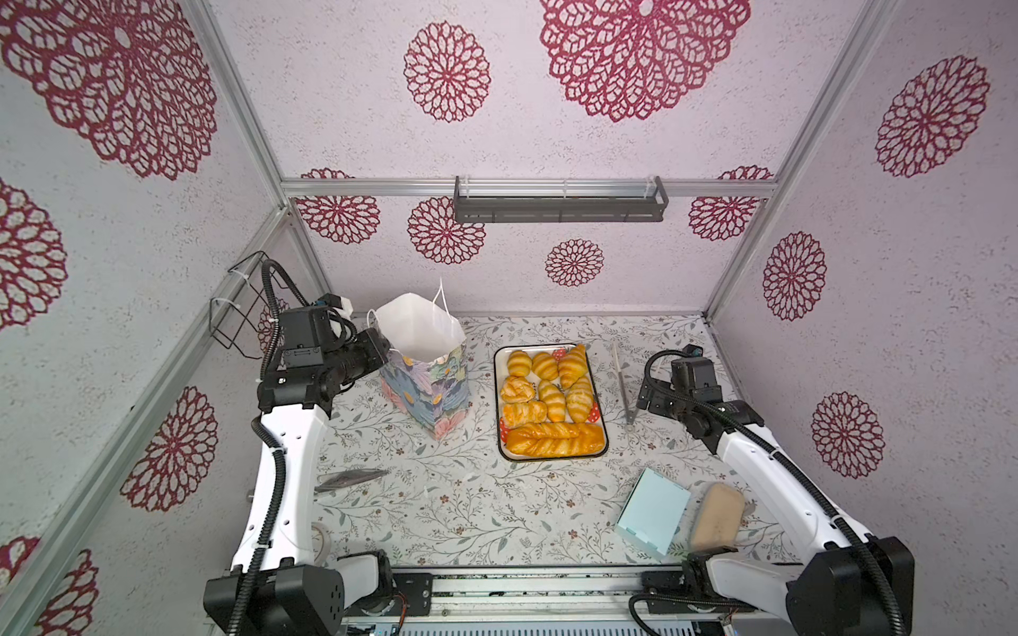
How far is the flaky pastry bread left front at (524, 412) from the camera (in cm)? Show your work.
True size: about 11.6 cm
Endpoints: (501, 416), (548, 408)
Apparent size = sqrt((548 - 501)^2 + (416 - 408)^2) = 48 px
Focal length: about 390 px
Distance = focal length * true size / apparent size = 390 * 11.6 / 48 = 94.2 cm
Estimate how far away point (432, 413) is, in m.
0.873
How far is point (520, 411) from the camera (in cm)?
97.2
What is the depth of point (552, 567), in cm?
79.6
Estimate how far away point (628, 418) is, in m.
0.988
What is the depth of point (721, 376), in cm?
109.2
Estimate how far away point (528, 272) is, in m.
1.175
